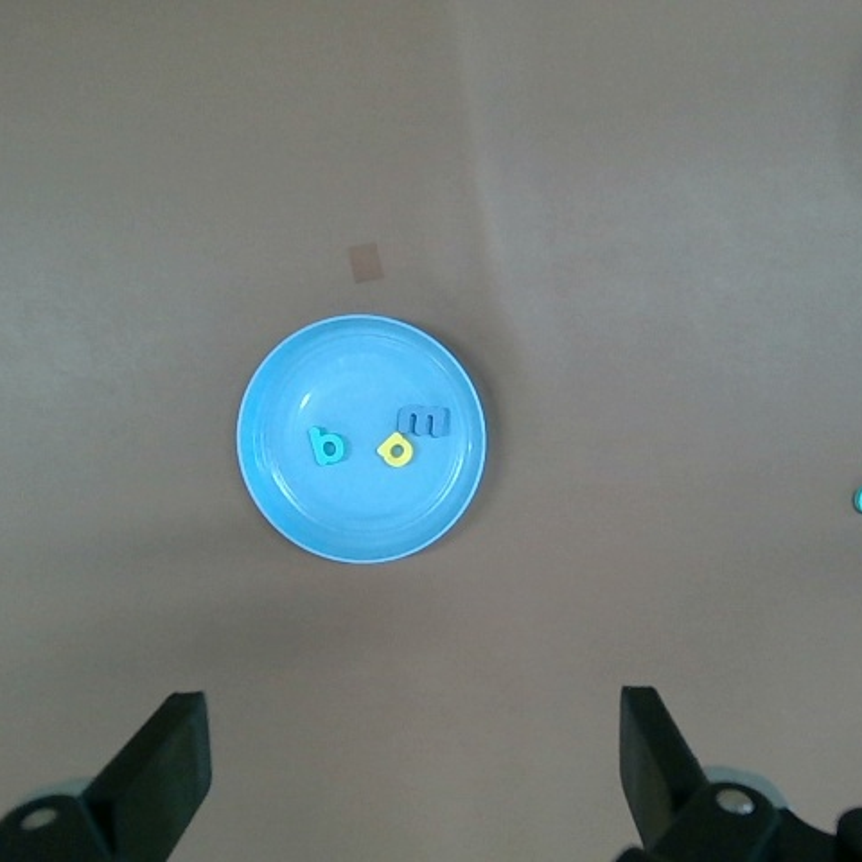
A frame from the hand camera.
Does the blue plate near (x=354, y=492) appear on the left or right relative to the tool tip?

left

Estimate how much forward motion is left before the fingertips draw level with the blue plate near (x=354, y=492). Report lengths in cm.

41.0

